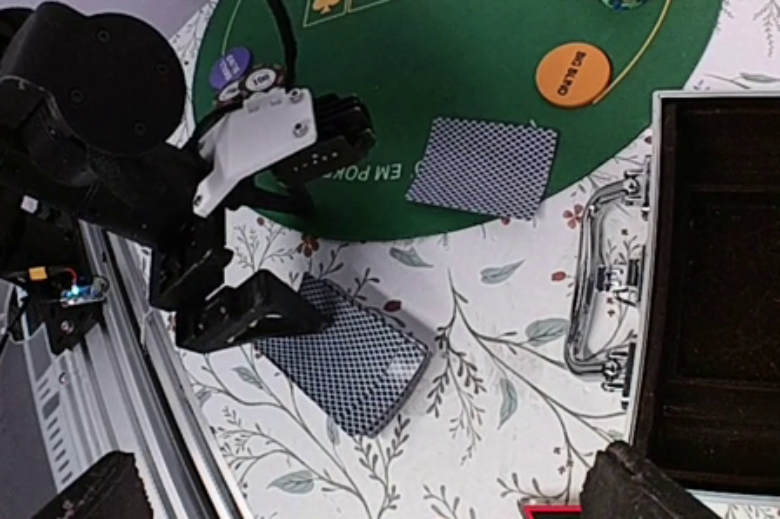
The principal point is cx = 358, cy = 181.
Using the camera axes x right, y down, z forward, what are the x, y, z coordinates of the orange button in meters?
(0.135, -0.067, 0.354)

